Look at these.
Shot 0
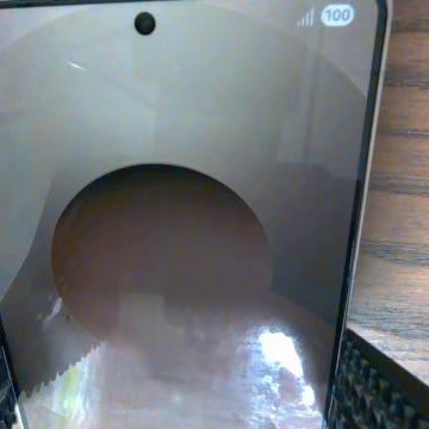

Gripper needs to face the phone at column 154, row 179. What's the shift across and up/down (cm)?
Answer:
It needs 0.4 centimetres left and 4.5 centimetres up.
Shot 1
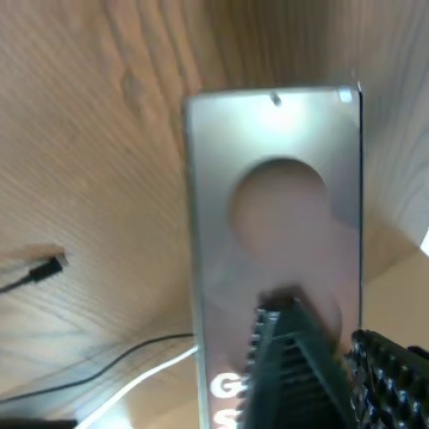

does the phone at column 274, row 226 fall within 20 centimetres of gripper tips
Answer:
yes
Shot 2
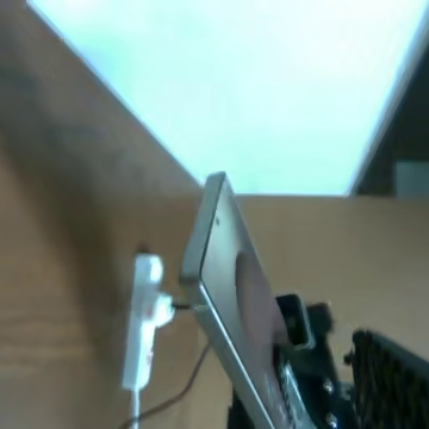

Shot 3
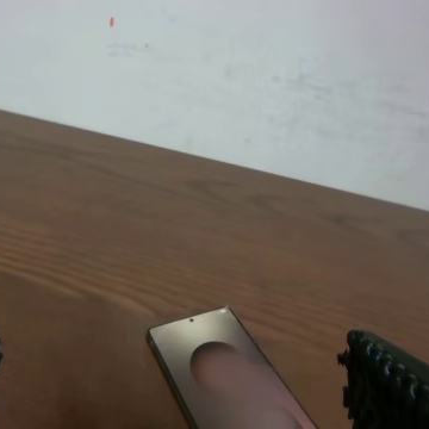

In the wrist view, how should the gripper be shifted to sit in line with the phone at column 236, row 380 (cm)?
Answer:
The offset is 4.2 centimetres right and 16.3 centimetres down.
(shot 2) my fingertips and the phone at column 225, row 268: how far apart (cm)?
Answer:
The gap is 6.6 centimetres.
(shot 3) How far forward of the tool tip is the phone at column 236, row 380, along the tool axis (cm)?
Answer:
Roughly 13.1 centimetres ahead of the tips.
